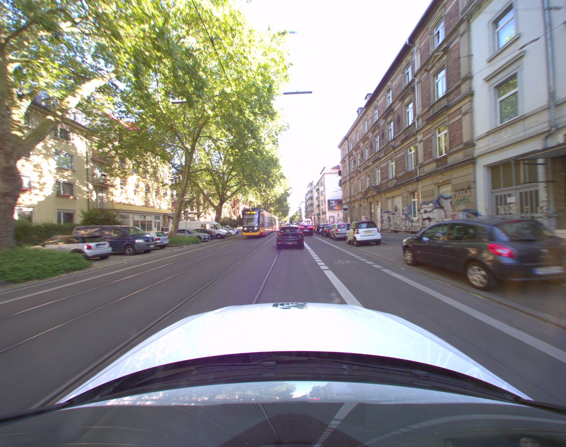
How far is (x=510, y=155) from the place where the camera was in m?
9.59

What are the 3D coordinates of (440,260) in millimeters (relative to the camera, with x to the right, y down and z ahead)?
(4092, 1018, 5650)

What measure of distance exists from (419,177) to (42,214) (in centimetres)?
3187

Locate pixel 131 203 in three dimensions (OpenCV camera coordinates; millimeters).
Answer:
(-21623, -2515, 29366)

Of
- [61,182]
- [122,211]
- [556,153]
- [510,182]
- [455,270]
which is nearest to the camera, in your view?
[455,270]

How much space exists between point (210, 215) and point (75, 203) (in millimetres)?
37562

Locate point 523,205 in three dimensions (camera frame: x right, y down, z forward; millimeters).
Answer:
(10519, -760, 9422)

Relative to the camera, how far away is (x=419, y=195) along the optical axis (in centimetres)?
1658

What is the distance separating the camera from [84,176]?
22.8m

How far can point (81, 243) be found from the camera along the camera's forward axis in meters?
10.9

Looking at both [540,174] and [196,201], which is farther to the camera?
[196,201]

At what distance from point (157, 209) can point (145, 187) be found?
4062 mm

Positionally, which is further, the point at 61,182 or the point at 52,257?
the point at 61,182

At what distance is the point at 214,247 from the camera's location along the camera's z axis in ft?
50.4

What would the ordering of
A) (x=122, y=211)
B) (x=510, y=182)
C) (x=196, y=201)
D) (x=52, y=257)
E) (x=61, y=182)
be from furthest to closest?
(x=196, y=201)
(x=122, y=211)
(x=61, y=182)
(x=510, y=182)
(x=52, y=257)

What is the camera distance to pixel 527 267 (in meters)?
4.09

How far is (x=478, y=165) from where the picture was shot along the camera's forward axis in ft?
36.7

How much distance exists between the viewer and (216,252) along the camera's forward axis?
485 inches

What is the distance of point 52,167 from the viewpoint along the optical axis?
19.7m

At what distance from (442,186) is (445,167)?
1542 mm

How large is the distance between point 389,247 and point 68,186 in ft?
97.8

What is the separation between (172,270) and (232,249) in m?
6.11

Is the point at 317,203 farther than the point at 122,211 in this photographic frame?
Yes
